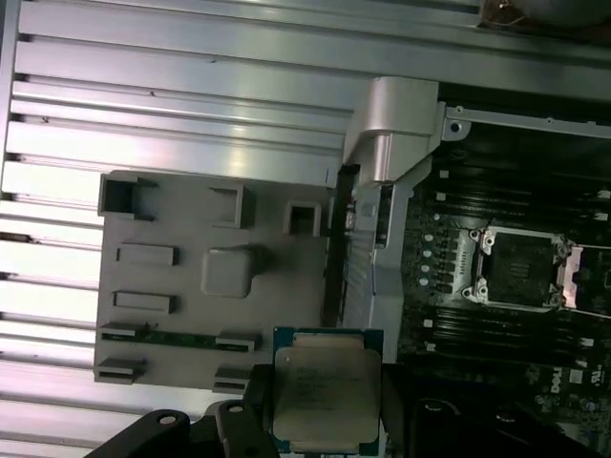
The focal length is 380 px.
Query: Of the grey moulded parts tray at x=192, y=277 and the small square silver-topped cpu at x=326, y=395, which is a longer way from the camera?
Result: grey moulded parts tray
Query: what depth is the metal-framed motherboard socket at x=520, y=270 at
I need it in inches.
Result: 14.0
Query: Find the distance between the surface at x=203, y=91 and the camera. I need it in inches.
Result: 14.7
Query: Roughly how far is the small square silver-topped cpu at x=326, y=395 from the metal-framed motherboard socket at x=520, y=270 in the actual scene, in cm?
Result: 28.3
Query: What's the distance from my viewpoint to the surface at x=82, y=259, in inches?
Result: 14.8
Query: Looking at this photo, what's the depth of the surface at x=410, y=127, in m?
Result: 0.205
